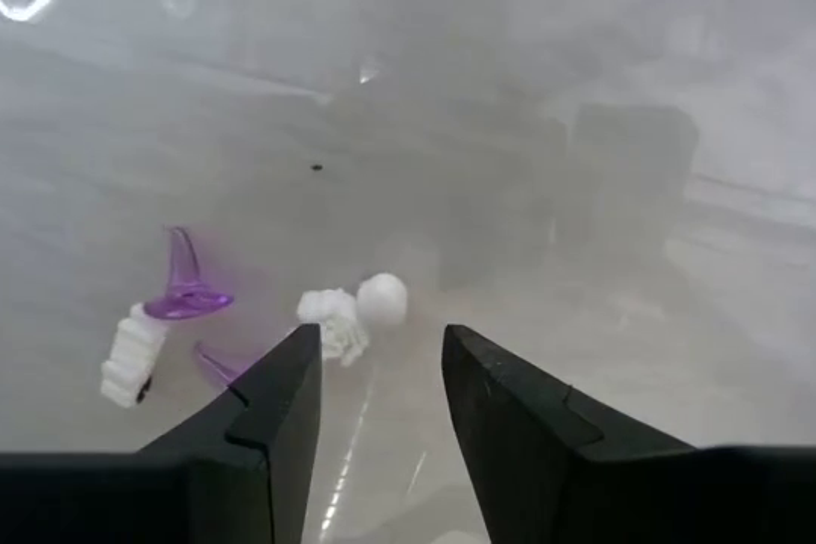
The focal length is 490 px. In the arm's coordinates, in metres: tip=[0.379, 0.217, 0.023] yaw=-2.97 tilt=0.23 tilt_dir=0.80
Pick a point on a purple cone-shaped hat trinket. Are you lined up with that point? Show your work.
Purple cone-shaped hat trinket: at (182, 283)
Spot straight below the gripper: (403, 310)
Error right in the image ~ -0.059 m
Error up in the image ~ 0.002 m
Image right, in the arm's axes = (cos(yaw), sin(yaw)) = (cos(-2.97), sin(-2.97)) = (-0.985, -0.171)
Image up, in the arm's axes = (-sin(yaw), cos(yaw)) = (0.171, -0.985)
Move = error right * image right + error up * image up = -0.059 * (-0.985, -0.171) + 0.002 * (0.171, -0.985) = (0.058, 0.008) m
Goal = tip + move = (0.379, 0.217) + (0.058, 0.008) = (0.437, 0.225) m
Distance to move = sqrt(0.058**2 + 0.008**2) = 0.059 m
Lined up (within 0.02 m)? 0.059 >= 0.02, so no
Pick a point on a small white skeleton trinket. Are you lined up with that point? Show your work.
Small white skeleton trinket: at (354, 315)
Spot straight below the gripper: (403, 310)
Error right in the image ~ -0.013 m
Error up in the image ~ -0.003 m
Image right, in the arm's axes = (cos(yaw), sin(yaw)) = (cos(-2.97), sin(-2.97)) = (-0.985, -0.171)
Image up, in the arm's axes = (-sin(yaw), cos(yaw)) = (0.171, -0.985)
Move = error right * image right + error up * image up = -0.013 * (-0.985, -0.171) + (-0.003) * (0.171, -0.985) = (0.012, 0.005) m
Goal = tip + move = (0.379, 0.217) + (0.012, 0.005) = (0.391, 0.222) m
Distance to move = sqrt(0.012**2 + 0.005**2) = 0.013 m
Lined up (within 0.02 m)? 0.013 < 0.02, so yes
